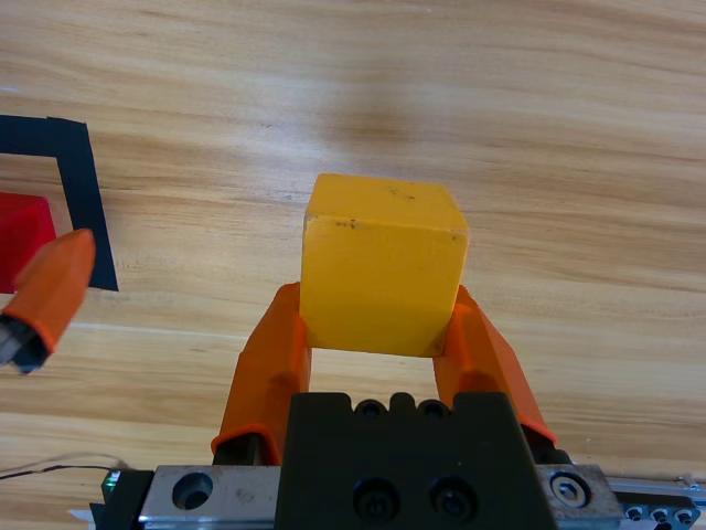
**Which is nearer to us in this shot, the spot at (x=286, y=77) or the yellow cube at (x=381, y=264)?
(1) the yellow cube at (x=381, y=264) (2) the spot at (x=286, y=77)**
(1)

